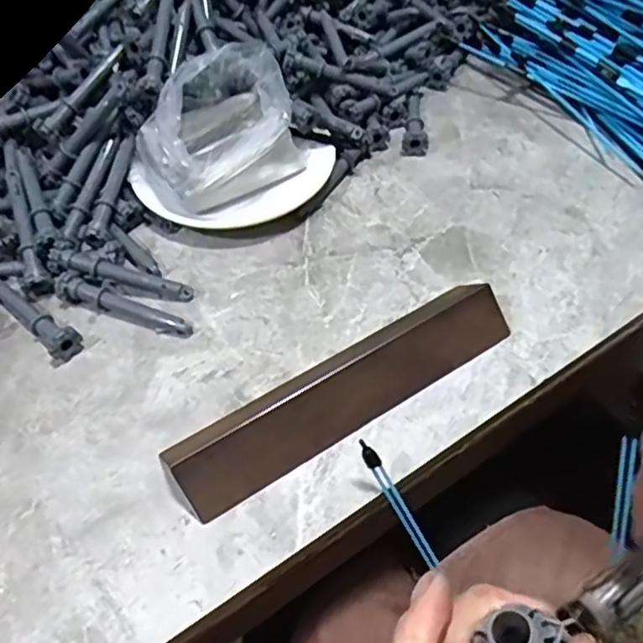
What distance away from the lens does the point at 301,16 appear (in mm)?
570

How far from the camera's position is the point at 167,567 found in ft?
1.056

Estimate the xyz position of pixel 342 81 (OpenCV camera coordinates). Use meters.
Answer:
(0.017, -0.194, 0.517)

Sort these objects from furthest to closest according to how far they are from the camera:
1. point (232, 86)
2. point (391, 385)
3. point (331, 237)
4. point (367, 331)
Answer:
point (232, 86)
point (331, 237)
point (367, 331)
point (391, 385)

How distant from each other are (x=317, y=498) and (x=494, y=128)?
13.98 inches

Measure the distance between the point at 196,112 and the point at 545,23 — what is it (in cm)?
30.4

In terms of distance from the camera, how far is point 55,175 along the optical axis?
476 mm

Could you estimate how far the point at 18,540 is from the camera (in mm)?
334

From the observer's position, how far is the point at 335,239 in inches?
18.25

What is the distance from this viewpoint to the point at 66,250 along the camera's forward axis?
16.92 inches

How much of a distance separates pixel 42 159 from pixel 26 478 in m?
0.253

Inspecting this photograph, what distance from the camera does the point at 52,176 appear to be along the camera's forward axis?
18.73 inches

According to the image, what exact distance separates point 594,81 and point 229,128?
295mm

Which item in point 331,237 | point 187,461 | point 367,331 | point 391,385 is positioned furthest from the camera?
point 331,237

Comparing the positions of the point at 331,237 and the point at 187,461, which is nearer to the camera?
the point at 187,461

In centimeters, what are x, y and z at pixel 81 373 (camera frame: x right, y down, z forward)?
(-15.0, 3.3, 39.8)

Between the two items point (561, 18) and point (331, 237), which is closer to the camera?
point (331, 237)

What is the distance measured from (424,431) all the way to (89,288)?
0.781ft

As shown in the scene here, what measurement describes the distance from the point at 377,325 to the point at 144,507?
17.8 centimetres

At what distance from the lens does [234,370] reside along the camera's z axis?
0.394 metres

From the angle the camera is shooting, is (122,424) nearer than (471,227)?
Yes

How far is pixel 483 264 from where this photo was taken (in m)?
0.441

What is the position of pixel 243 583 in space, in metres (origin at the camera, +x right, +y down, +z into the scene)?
(-0.039, 0.130, 0.315)
